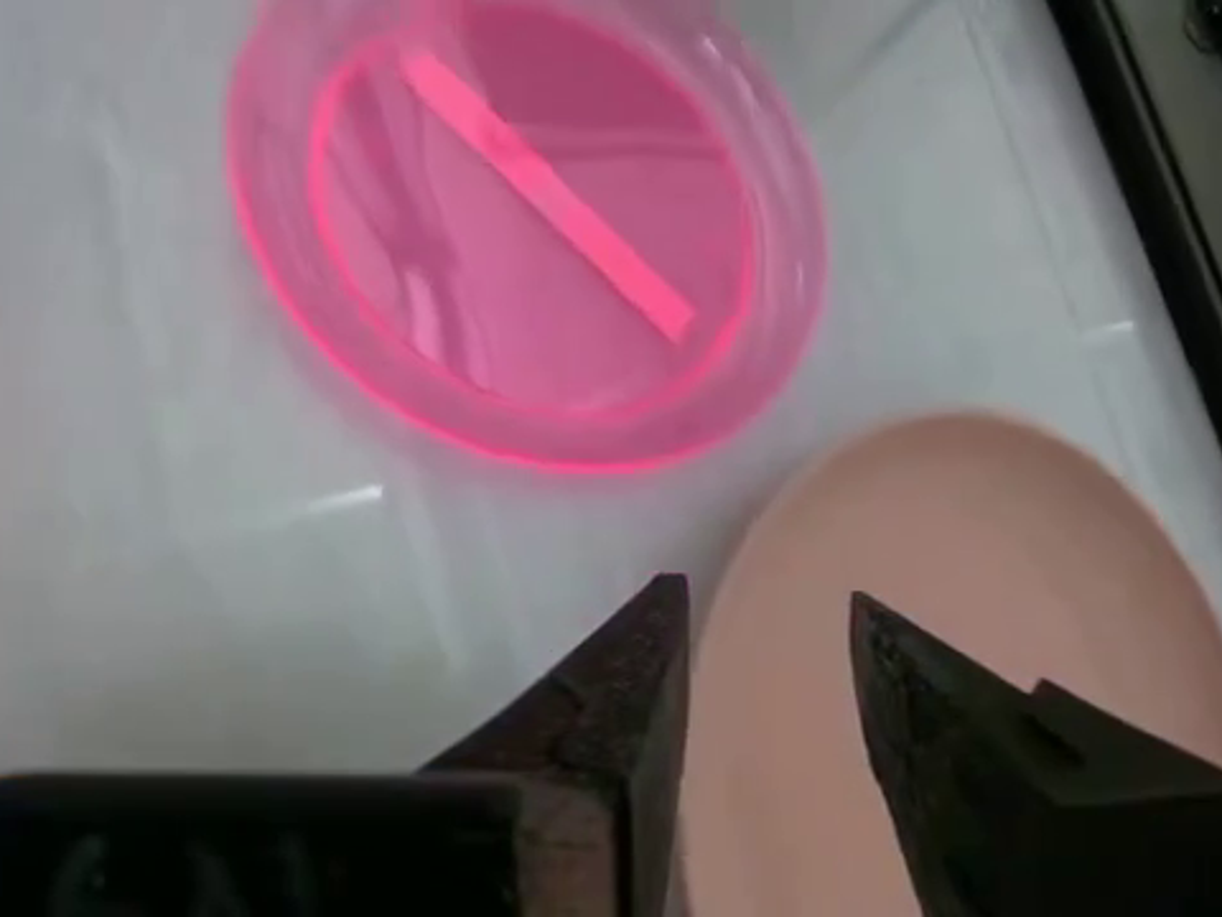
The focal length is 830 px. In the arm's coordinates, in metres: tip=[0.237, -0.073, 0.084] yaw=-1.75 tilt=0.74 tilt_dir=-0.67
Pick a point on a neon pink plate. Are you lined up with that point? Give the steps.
Neon pink plate: at (528, 233)
Where the gripper would land if it went straight down: (568, 644)
Gap right in the image ≈ -0.015 m
Gap up in the image ≈ 0.102 m
Image right, in the arm's axes = (cos(yaw), sin(yaw)) = (cos(-1.75), sin(-1.75)) = (-0.178, -0.984)
Image up, in the arm's axes = (-sin(yaw), cos(yaw)) = (0.984, -0.178)
Move = gap right × image right + gap up × image up = -0.015 × (-0.178, -0.984) + 0.102 × (0.984, -0.178) = (0.103, -0.003) m
Target = tip + move = (0.237, -0.073) + (0.103, -0.003) = (0.340, -0.076) m
Distance to move = √(0.103² + (-0.003)²) = 0.103 m
Lined up (within 0.02 m)? 0.103 ≥ 0.02, so no
